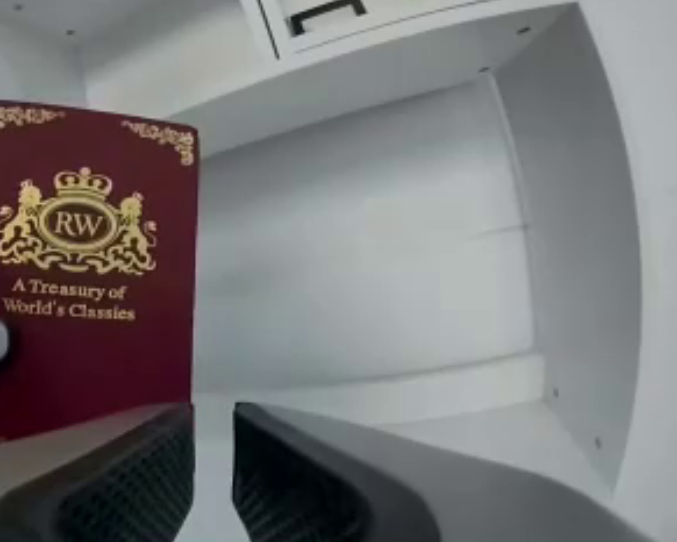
<question>I need to know: is the spot at pixel 210,531 nearer the camera than the spot at pixel 503,233 is? True or false?</question>
<answer>True</answer>
<question>Which one's further back, the spot at pixel 77,33 or the spot at pixel 291,447?</question>
<answer>The spot at pixel 77,33</answer>
<question>farther from camera: the spot at pixel 436,231 or the spot at pixel 317,429?</question>
<answer>The spot at pixel 436,231</answer>
